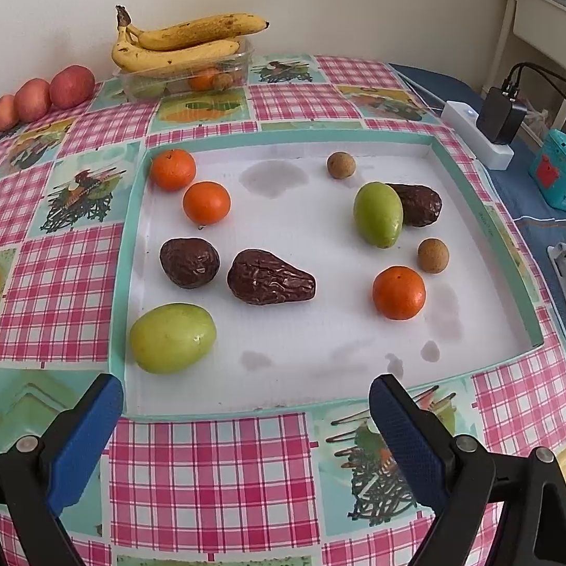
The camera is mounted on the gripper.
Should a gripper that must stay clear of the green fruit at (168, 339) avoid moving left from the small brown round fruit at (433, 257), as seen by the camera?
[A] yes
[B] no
A
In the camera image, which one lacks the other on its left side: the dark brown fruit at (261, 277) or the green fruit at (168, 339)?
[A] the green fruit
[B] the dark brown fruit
A
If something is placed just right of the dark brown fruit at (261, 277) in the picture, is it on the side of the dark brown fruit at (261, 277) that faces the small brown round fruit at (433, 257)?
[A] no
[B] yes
B
